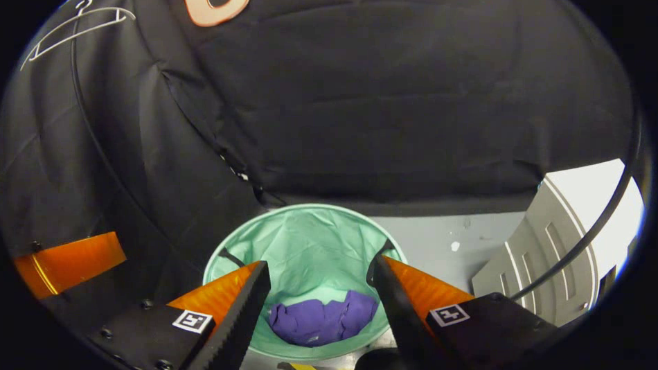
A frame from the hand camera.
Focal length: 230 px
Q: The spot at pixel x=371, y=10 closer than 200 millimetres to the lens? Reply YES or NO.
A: NO
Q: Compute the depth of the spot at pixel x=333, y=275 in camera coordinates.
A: 620 millimetres
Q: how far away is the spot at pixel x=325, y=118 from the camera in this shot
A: 804 millimetres
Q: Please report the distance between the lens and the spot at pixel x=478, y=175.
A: 874 millimetres
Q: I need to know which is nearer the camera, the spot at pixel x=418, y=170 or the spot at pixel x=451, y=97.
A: the spot at pixel x=451, y=97
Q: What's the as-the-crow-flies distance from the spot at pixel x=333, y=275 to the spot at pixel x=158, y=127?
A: 914 millimetres
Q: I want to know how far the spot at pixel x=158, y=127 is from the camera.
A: 681 millimetres
